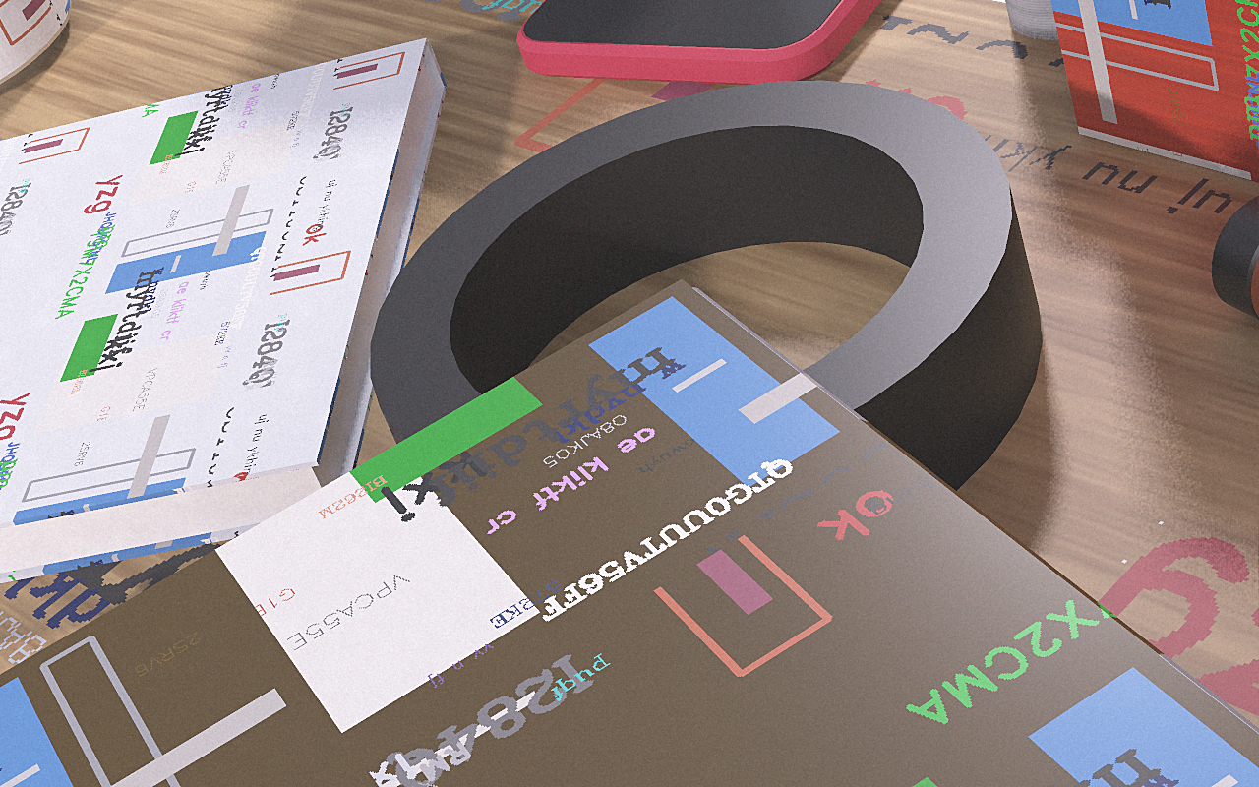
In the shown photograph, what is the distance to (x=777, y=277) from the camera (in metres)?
0.39

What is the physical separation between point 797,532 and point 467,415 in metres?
0.05

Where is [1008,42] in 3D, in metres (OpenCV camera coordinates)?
(0.070, -0.065, 0.430)

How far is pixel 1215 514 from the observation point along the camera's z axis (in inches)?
12.52

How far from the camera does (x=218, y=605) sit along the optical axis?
27.0 centimetres

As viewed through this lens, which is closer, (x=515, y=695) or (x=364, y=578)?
(x=515, y=695)

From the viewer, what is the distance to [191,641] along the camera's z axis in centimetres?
26.6

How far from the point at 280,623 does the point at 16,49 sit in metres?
0.31

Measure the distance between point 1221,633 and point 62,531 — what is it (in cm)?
18.9

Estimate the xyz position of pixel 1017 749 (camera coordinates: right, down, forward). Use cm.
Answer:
(3.6, 3.3, 21.7)

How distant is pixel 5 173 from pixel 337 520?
0.773 ft

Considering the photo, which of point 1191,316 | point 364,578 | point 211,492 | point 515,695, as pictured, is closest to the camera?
point 515,695

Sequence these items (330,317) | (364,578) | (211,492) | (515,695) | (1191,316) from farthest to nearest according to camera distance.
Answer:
(330,317) → (211,492) → (1191,316) → (364,578) → (515,695)

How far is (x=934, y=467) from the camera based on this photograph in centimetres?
33.3

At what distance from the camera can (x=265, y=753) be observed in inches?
9.76

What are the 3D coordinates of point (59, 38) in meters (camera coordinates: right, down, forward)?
(-0.137, -0.085, 0.558)

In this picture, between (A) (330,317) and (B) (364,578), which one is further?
(A) (330,317)

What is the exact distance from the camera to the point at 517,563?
0.26 meters

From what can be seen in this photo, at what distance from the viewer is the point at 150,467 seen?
0.38m

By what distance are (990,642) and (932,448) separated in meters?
0.10

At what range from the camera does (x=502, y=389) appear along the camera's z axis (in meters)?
0.29

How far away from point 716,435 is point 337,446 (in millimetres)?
132

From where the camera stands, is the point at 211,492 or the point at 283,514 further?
the point at 211,492
